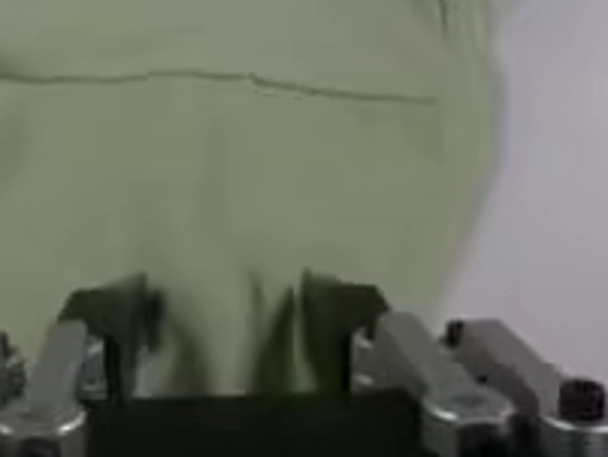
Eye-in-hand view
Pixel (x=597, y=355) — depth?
268 millimetres
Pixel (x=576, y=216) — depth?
315 millimetres
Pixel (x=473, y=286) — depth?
286 millimetres
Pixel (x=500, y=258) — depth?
295 millimetres
